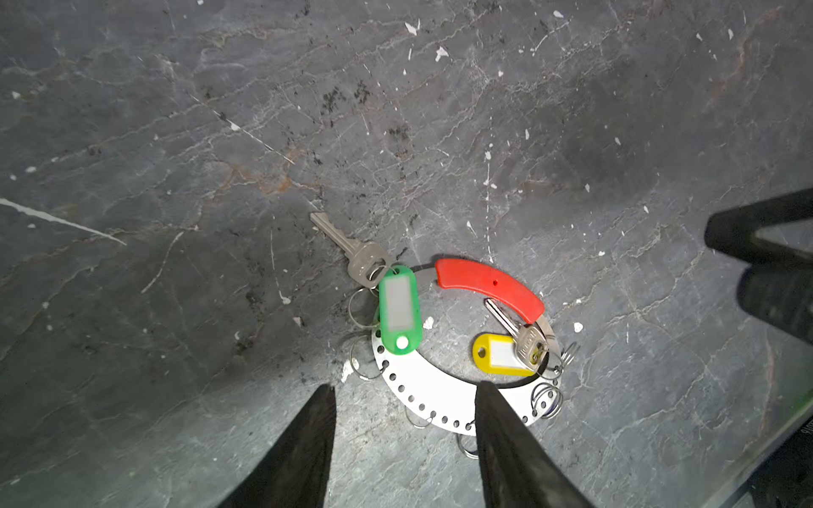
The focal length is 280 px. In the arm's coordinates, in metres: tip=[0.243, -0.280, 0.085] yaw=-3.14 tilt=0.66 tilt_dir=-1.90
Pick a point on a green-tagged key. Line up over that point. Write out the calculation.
Green-tagged key: pixel (402, 330)
Where the gripper would land: (373, 355)
Gap right in the image: about 0.012 m
Gap up in the image: about 0.015 m
Image right, in the arm's axes = (cos(yaw), sin(yaw)) = (cos(-3.14), sin(-3.14)) = (-1.000, -0.002)
Image up, in the arm's axes = (-sin(yaw), cos(yaw)) = (0.002, -1.000)
Move = gap right * image right + gap up * image up = 0.012 * (-1.000, -0.002) + 0.015 * (0.002, -1.000) = (-0.012, -0.015) m
Target = tip + move = (0.243, -0.280) + (-0.012, -0.015) = (0.231, -0.295) m
Distance to move = sqrt((-0.012)^2 + (-0.015)^2) = 0.019 m
Lined up already (within 0.02 m)? 0.019 < 0.02, so yes
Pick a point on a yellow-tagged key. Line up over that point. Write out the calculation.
Yellow-tagged key: pixel (492, 348)
Where the gripper would land: (373, 355)
Gap right in the image: about 0.077 m
Gap up in the image: about 0.000 m
Image right, in the arm's axes = (cos(yaw), sin(yaw)) = (cos(-3.14), sin(-3.14)) = (-1.000, -0.002)
Image up, in the arm's axes = (-sin(yaw), cos(yaw)) = (0.002, -1.000)
Move = gap right * image right + gap up * image up = 0.077 * (-1.000, -0.002) + 0.000 * (0.002, -1.000) = (-0.077, 0.000) m
Target = tip + move = (0.243, -0.280) + (-0.077, 0.000) = (0.166, -0.280) m
Distance to move = sqrt((-0.077)^2 + 0.000^2) = 0.077 m
Lined up already (within 0.02 m)? 0.077 >= 0.02, so no
